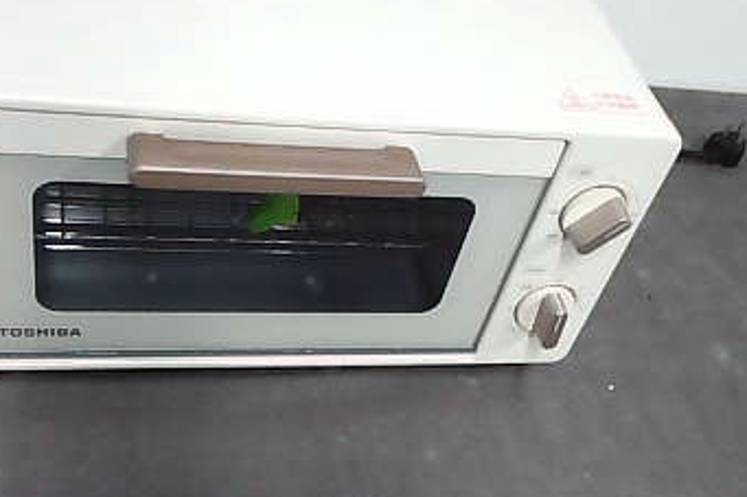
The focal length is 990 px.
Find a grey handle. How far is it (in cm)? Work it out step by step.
Pixel: (163, 163)
Opposite edges: (129, 160), (422, 175)
Size in the image = sqrt((422 - 129)^2 + (175 - 160)^2) = 293 px
Actual size ≈ 13.2 cm
Distance from the camera = focal length * actual size / size in the image = 990 * 13.2 / 293 = 44.6 cm
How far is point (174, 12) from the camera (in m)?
0.485
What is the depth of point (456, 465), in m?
0.597
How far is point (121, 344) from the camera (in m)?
0.550
